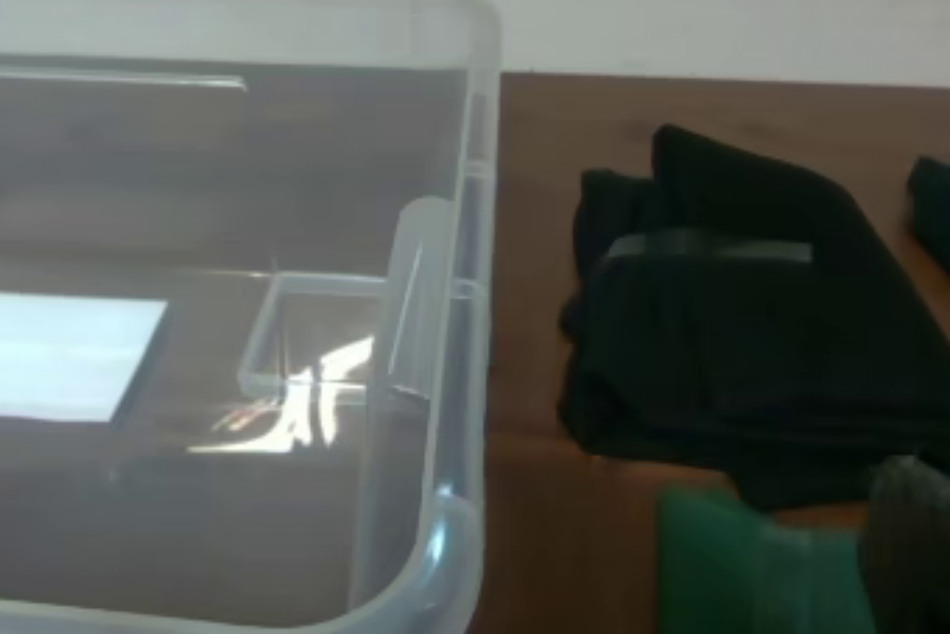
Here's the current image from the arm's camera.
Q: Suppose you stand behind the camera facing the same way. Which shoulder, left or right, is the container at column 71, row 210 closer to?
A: left
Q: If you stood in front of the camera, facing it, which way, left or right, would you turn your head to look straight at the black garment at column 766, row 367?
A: left
